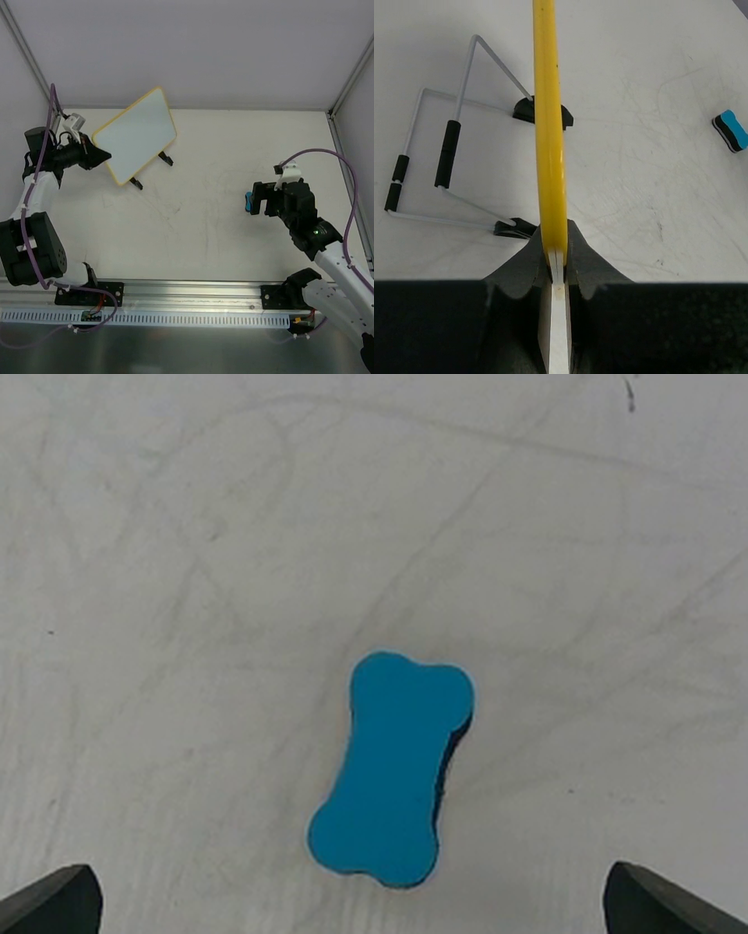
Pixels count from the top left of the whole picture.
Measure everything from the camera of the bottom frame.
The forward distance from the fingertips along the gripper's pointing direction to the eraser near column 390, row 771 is 9.9 cm.
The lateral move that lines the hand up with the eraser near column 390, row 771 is 1.2 cm right.
